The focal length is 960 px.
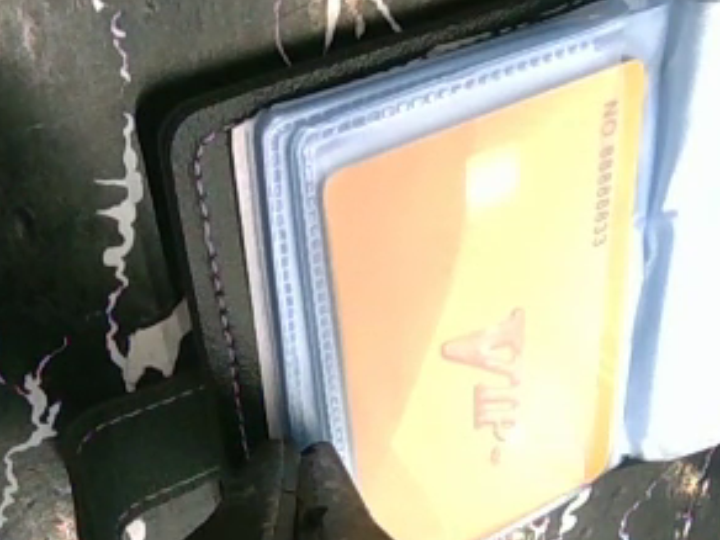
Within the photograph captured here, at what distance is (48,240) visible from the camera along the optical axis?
0.118m

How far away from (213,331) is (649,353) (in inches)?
3.23

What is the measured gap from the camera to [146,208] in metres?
0.123

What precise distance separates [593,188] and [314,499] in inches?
2.63

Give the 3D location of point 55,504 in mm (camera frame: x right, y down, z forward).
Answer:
(-44, 34, 136)

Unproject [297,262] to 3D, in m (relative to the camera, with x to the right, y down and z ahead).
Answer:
(-0.008, -0.001, 0.127)

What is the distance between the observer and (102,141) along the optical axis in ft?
0.382

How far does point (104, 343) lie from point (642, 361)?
0.096 meters

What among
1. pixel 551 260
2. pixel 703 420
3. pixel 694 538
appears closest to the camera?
pixel 551 260

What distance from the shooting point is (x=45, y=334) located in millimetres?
123

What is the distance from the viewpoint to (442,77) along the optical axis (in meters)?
0.127

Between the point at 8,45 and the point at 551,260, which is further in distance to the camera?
the point at 551,260

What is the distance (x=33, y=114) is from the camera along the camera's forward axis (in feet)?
0.363

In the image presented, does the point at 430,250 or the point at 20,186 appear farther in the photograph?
the point at 430,250

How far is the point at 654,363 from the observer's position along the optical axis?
0.563 feet

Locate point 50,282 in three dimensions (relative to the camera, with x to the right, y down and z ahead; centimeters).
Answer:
(-3.9, 0.2, 12.0)

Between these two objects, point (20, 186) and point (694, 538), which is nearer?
point (20, 186)

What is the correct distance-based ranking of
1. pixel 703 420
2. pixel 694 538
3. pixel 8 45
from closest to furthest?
pixel 8 45 → pixel 703 420 → pixel 694 538

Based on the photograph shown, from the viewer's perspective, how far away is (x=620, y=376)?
173mm

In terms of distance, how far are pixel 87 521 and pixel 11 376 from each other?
1.05 inches

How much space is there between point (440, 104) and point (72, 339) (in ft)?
0.188

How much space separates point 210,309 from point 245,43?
0.035 metres

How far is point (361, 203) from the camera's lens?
12.7 cm
